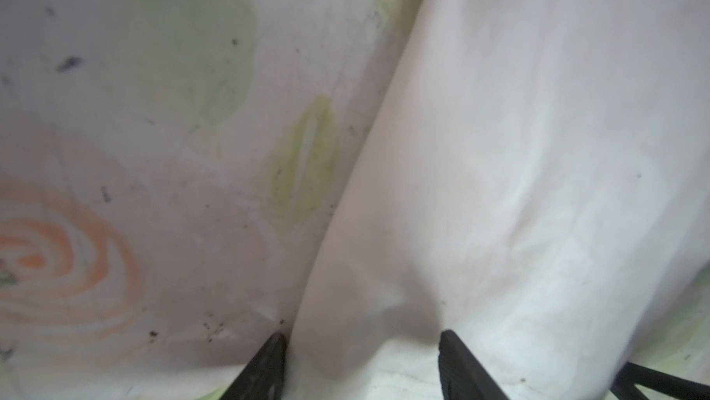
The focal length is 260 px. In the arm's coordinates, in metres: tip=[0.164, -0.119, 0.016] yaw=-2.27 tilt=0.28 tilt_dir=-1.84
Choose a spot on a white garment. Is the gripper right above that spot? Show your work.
White garment: pixel (546, 193)
Where the gripper would land: (359, 340)
Error right in the picture ≈ 0.065 m
Error up in the picture ≈ 0.050 m
Picture right, in the arm's axes = (cos(yaw), sin(yaw)) = (cos(-2.27), sin(-2.27)) = (-0.644, -0.765)
Picture up, in the arm's axes = (-sin(yaw), cos(yaw)) = (0.765, -0.644)
Move = error right × picture right + error up × picture up = 0.065 × (-0.644, -0.765) + 0.050 × (0.765, -0.644) = (-0.004, -0.082) m
Goal = tip + move = (0.164, -0.119) + (-0.004, -0.082) = (0.160, -0.201) m
Length of the move = √((-0.004)² + (-0.082)²) = 0.082 m
Lined up (within 0.02 m)? 0.082 ≥ 0.02, so no
